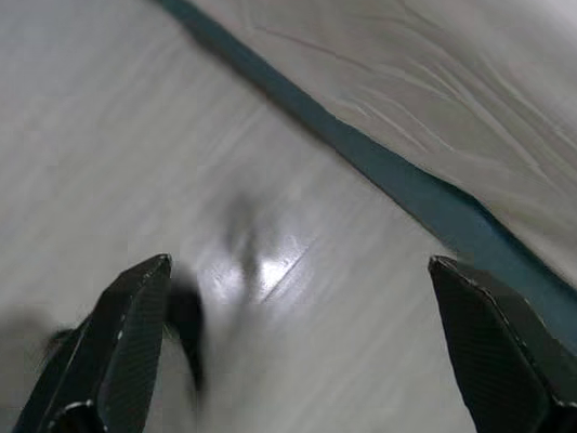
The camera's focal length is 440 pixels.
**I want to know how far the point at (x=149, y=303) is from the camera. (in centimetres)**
About 9.2 cm.

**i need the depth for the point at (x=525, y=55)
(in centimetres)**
About 19.4 cm.

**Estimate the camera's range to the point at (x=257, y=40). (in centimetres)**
About 37.0 cm.

